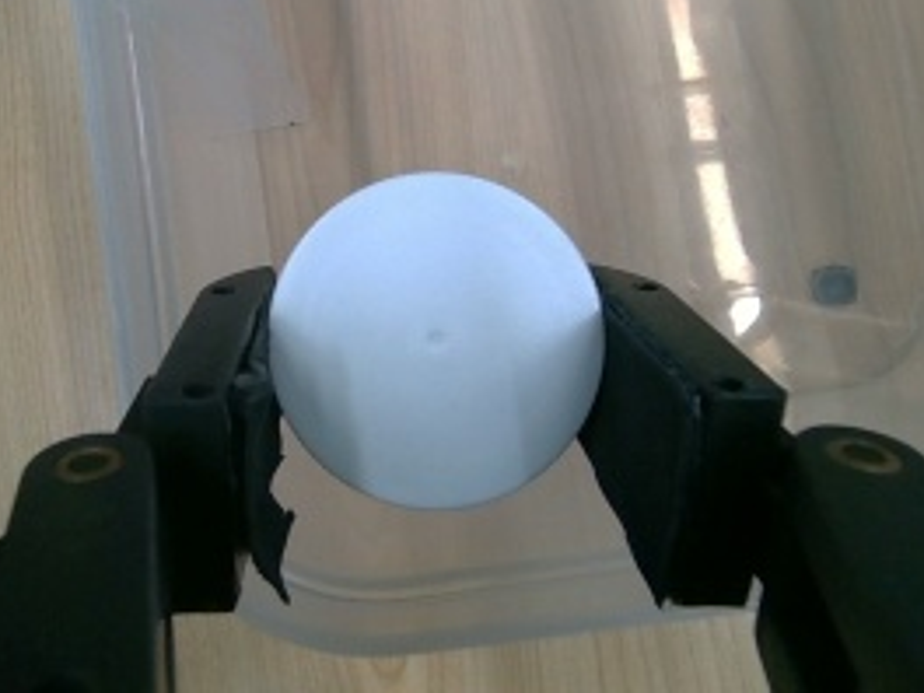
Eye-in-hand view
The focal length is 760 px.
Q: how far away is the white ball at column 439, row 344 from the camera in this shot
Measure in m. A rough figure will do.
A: Somewhere near 0.08 metres.
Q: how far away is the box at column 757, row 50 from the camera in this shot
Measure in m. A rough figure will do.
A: Somewhere near 0.20 metres.
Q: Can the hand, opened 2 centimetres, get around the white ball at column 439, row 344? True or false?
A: False.
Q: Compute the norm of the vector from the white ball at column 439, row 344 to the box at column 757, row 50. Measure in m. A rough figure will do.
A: They're about 0.17 metres apart.
